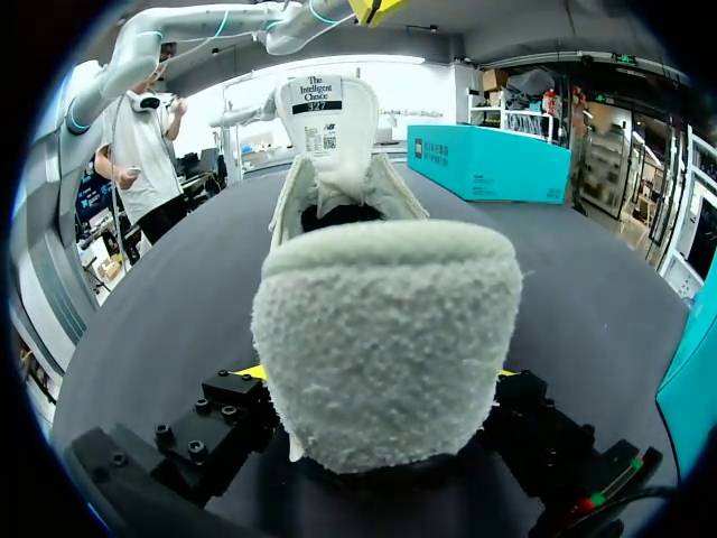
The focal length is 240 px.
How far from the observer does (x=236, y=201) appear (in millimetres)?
499

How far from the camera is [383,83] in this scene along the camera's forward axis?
3088 millimetres

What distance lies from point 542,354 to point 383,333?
148 mm

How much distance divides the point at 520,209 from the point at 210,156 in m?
2.47

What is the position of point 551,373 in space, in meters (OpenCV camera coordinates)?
(0.117, 0.066, 0.115)

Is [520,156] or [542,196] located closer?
[520,156]

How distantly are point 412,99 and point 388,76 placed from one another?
630mm

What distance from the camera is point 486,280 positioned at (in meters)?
0.05

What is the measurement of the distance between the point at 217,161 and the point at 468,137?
8.244 ft

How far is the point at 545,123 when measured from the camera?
6.608ft

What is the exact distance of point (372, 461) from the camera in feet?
0.16

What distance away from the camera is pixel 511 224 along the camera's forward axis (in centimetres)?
30.7

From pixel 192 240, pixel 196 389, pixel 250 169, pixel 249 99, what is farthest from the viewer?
pixel 249 99

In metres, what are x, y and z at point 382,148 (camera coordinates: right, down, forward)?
(0.038, -0.785, 1.302)

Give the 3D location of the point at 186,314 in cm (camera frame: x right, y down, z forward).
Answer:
(-18.7, 3.8, 17.4)

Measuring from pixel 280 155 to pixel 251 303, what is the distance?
1919mm

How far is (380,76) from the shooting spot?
3036 mm

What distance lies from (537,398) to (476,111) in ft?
16.79

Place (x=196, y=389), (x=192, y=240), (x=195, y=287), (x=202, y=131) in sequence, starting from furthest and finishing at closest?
(x=202, y=131) → (x=192, y=240) → (x=195, y=287) → (x=196, y=389)

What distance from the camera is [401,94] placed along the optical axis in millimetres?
3195

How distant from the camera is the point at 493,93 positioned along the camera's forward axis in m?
3.01

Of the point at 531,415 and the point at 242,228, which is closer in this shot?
the point at 531,415

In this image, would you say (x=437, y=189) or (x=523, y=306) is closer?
(x=523, y=306)
